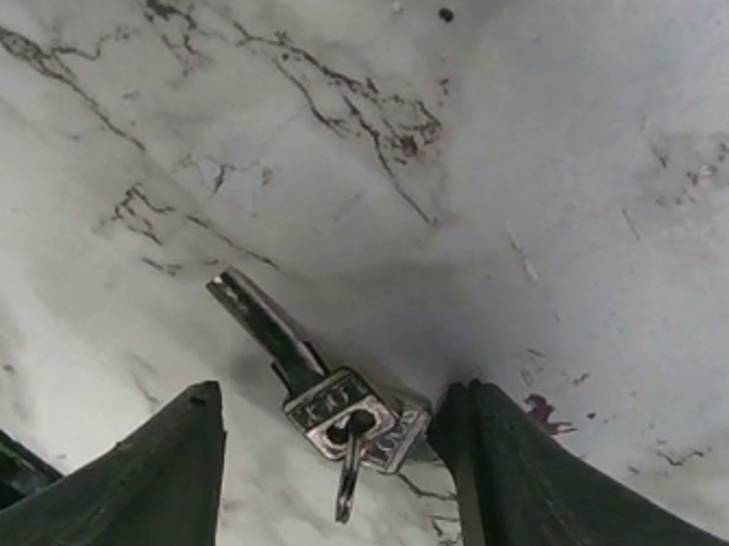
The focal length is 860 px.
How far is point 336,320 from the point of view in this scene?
0.15 m

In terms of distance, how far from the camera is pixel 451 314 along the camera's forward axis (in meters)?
0.14

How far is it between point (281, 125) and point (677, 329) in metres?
0.07

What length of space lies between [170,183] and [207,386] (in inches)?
1.38

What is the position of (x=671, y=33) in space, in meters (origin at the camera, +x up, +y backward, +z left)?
(0.031, -0.110, -0.040)

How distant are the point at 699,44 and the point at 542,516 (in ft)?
0.21

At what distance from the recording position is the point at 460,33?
0.378ft

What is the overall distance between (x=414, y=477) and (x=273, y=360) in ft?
0.12

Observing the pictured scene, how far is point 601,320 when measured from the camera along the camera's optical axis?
0.14 metres

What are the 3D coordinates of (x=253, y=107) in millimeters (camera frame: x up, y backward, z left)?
(24, -127, 16)

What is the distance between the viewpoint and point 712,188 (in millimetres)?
120

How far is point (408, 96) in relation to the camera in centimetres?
12.2

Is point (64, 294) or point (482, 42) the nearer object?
point (482, 42)

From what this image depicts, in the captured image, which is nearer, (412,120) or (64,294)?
(412,120)

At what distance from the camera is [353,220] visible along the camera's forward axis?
135mm

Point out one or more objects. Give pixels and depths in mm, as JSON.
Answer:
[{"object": "key", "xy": [266, 331], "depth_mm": 151}]

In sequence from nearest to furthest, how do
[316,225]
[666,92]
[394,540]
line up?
[666,92] < [316,225] < [394,540]

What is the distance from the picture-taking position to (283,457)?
0.17 m
